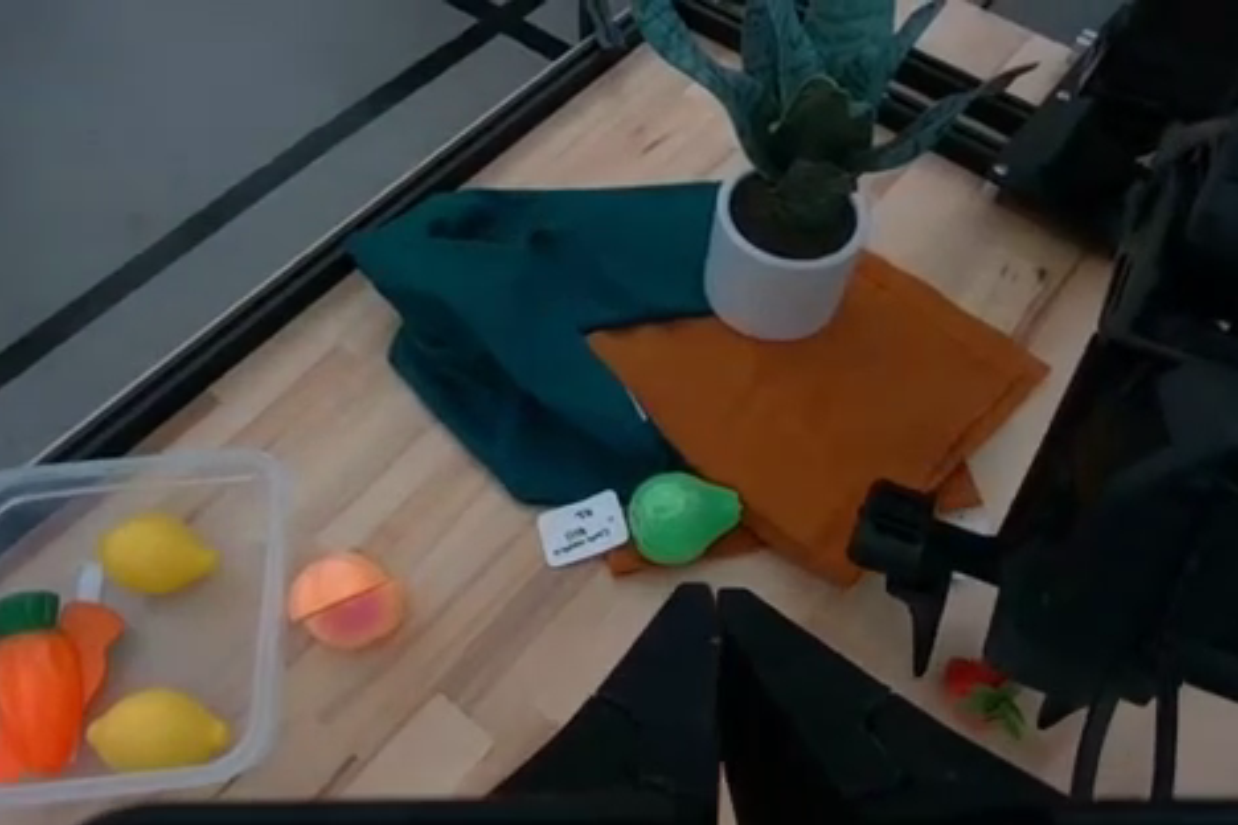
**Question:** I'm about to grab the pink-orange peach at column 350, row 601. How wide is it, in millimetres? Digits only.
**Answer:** 55

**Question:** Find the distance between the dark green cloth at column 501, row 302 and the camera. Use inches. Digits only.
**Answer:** 20.5

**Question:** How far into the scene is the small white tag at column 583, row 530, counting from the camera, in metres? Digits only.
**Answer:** 0.502

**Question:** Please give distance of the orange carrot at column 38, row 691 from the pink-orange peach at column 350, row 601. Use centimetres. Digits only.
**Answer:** 15.6

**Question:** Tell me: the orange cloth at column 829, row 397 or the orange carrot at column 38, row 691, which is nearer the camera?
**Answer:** orange carrot

